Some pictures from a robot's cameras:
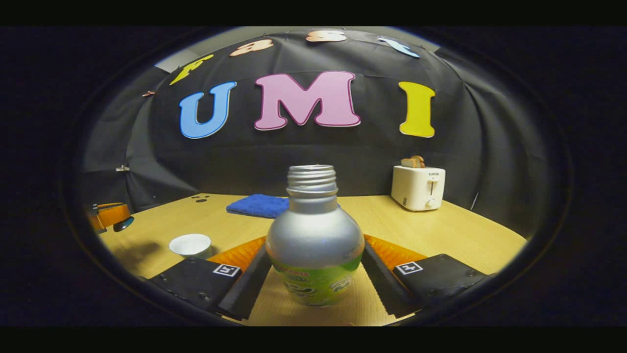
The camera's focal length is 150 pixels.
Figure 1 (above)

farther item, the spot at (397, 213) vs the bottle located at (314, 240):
the spot at (397, 213)
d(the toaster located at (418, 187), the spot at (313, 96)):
48 cm
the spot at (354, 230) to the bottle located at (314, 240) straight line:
3 cm
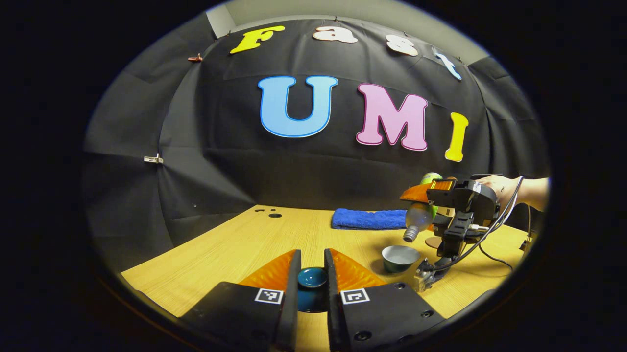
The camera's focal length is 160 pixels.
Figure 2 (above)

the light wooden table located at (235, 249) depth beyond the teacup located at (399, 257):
5 cm
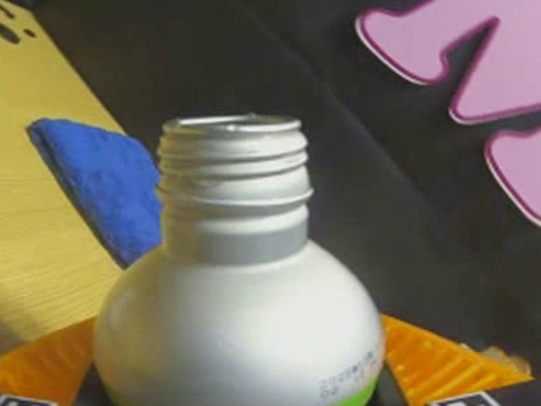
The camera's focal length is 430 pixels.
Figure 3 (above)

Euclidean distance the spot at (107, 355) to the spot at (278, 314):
4 cm
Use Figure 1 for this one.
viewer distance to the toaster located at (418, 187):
37 cm
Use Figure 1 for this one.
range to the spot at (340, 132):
47 cm
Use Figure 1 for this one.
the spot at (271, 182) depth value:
55 cm
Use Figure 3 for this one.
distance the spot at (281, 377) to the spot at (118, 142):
42 cm
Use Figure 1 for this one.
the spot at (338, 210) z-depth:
10 cm
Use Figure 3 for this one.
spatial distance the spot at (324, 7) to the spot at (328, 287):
41 cm
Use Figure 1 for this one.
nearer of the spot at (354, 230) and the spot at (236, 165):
the spot at (354, 230)
